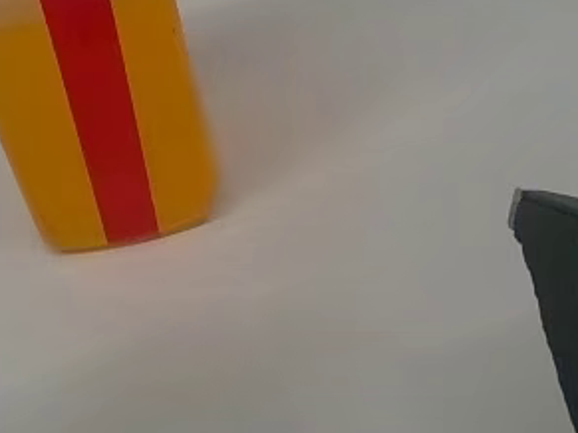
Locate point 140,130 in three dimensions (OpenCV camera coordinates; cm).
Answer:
(-3.3, -1.9, 16.9)

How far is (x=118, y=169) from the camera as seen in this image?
173mm

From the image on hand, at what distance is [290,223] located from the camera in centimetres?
18.4

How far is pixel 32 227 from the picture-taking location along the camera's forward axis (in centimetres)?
18.7

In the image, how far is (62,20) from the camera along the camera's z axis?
150 mm

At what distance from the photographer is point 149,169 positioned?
6.94 inches

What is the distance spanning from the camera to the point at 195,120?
0.18 m

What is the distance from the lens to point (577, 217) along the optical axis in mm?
95

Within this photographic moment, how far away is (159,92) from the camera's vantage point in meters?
0.17

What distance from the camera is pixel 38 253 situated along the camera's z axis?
184 millimetres

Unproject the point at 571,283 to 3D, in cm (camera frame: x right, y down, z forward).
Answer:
(3.2, 0.7, 9.5)

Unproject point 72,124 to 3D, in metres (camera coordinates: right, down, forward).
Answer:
(-0.046, -0.020, 0.163)
